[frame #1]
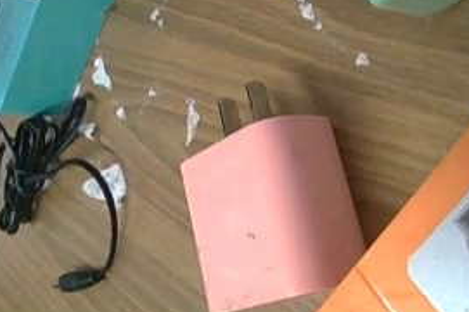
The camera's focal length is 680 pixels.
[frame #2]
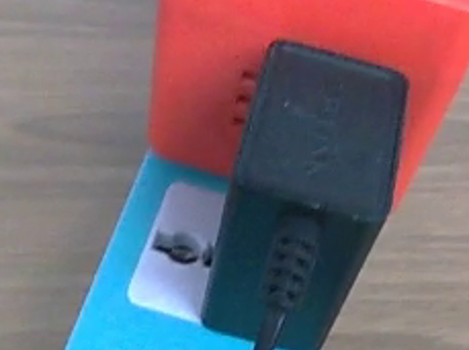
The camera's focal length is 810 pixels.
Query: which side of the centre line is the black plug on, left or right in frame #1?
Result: Left.
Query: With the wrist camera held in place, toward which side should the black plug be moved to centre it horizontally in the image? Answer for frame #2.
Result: Left.
